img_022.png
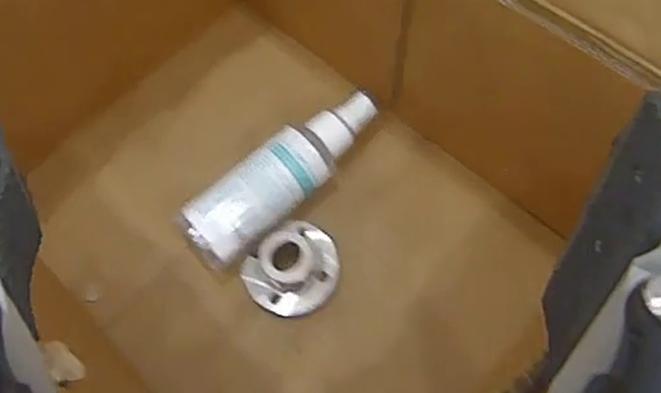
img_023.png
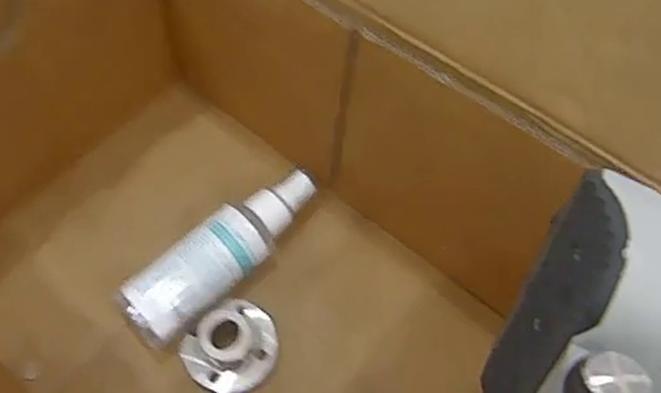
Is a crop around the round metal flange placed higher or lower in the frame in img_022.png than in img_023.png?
higher
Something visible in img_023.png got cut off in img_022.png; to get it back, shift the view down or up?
up
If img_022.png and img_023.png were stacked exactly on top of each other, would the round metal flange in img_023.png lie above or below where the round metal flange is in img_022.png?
below
